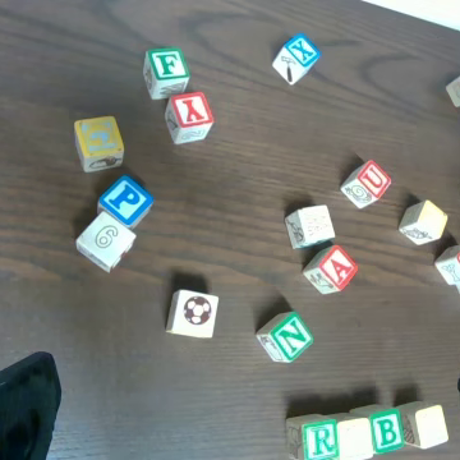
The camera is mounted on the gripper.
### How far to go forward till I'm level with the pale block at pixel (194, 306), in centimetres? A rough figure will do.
Looks like 18 centimetres.

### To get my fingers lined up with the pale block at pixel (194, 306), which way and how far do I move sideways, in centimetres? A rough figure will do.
That's 4 centimetres left.

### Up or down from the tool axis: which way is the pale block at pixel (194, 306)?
Move down.

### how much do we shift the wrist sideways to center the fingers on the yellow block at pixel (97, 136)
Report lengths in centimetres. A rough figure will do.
Around 12 centimetres left.

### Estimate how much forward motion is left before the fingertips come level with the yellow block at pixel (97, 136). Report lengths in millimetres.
240 millimetres along the approach axis.

